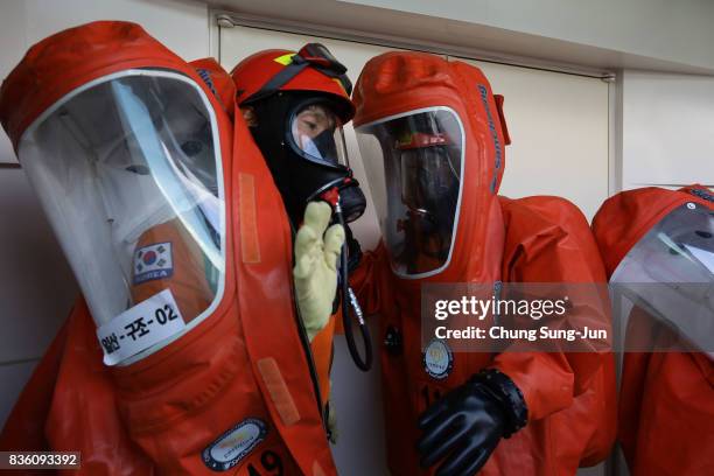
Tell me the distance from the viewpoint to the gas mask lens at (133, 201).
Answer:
Depth: 87.9 centimeters.
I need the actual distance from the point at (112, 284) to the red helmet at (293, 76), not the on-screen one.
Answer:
Looks like 50.5 centimeters.
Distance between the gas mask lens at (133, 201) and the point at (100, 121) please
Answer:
Close to 14.2 centimeters.
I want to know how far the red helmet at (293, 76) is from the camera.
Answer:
Approximately 108.4 centimeters.
